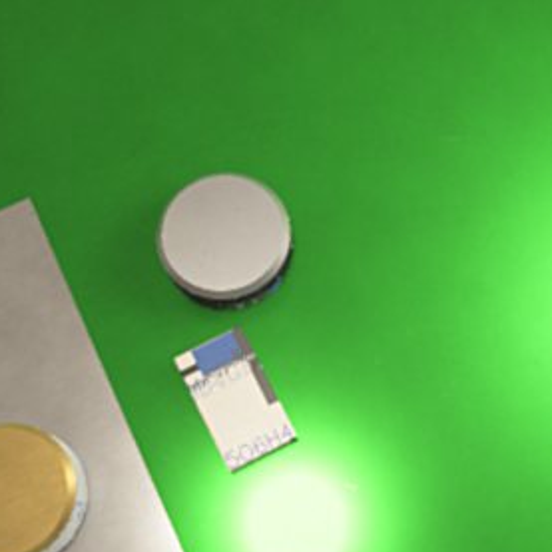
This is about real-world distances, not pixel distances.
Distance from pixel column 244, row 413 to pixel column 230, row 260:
10 cm
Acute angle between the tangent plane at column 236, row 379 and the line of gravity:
90°
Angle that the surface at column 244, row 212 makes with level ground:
0°
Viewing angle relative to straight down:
18°
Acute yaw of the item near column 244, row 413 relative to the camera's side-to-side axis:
64°
